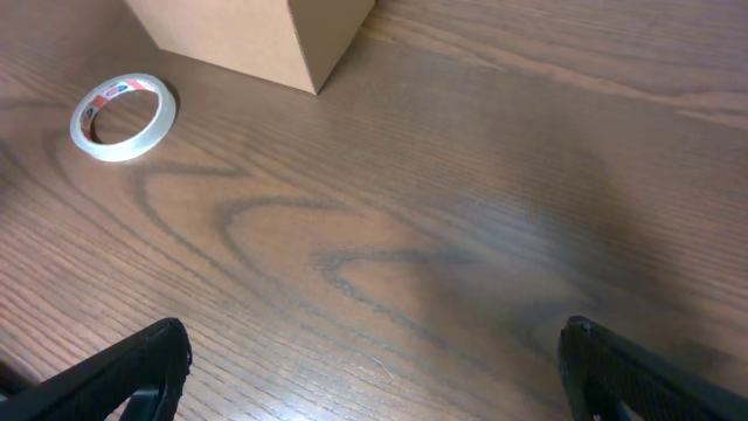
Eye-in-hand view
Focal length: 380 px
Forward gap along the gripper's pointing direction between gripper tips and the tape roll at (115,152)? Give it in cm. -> 24.9 centimetres
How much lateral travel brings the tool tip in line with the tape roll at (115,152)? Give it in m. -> Left: 0.227 metres
